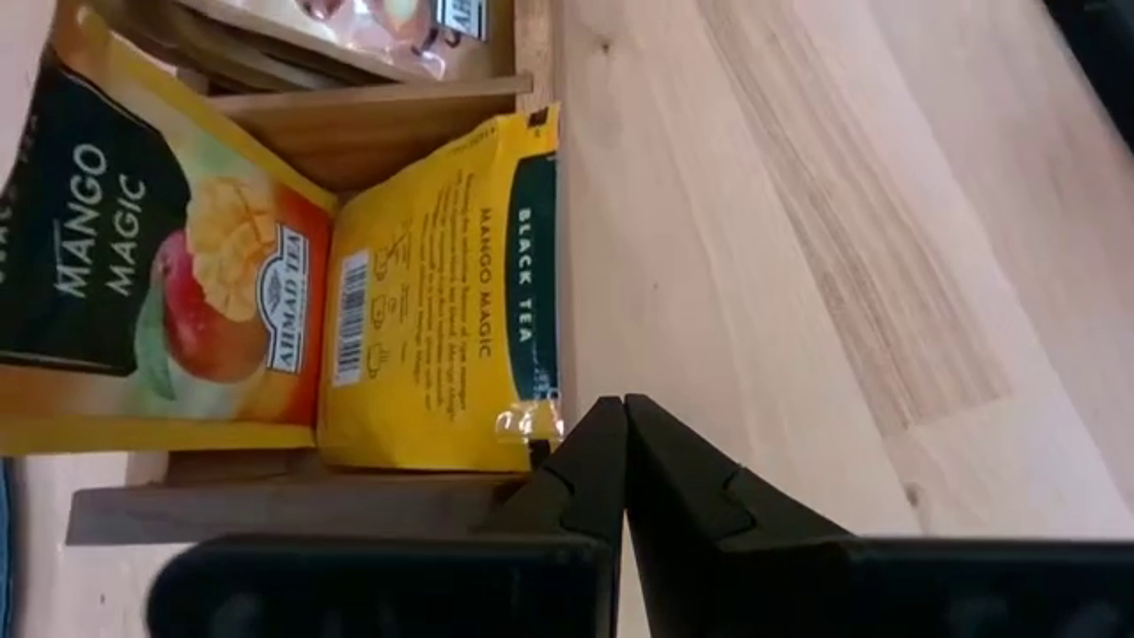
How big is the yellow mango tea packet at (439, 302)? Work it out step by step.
True size ≈ 6.5 cm
Opposite edges: (438, 470), (440, 147)
Apparent size = √((440 − 438)² + (470 − 147)²) = 323 px
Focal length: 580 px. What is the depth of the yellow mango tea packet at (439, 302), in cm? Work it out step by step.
Distance = focal length × true size ÷ apparent size = 580 × 6.5 ÷ 323 = 11.7 cm
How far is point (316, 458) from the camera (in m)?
0.12
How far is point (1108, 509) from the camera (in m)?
0.14
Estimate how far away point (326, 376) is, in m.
0.12
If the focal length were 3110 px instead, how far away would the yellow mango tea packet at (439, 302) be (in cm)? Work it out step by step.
Distance = focal length × true size ÷ apparent size = 3110 × 6.5 ÷ 323 = 62.6 cm
